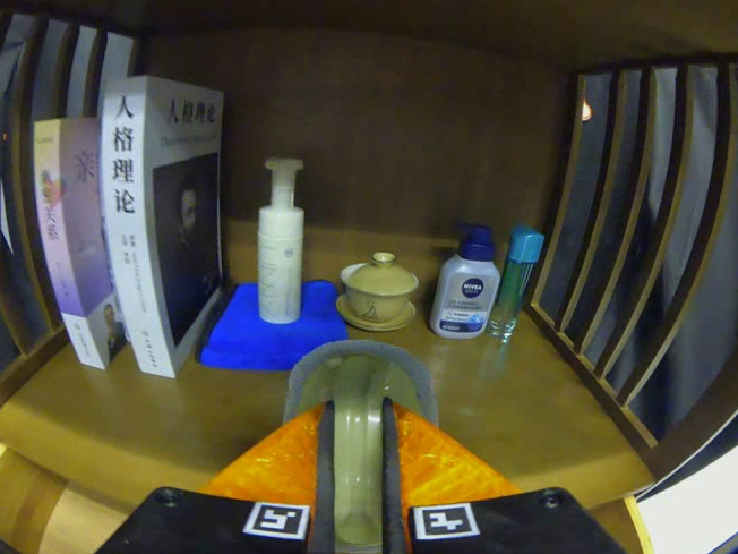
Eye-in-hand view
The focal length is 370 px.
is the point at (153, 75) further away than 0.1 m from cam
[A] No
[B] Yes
[B] Yes
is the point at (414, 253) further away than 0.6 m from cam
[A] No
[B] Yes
[A] No
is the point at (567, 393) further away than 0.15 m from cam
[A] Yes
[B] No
[A] Yes
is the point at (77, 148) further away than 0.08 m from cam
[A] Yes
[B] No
[A] Yes
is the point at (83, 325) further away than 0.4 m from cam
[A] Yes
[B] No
[B] No
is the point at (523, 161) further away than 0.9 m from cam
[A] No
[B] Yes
[A] No
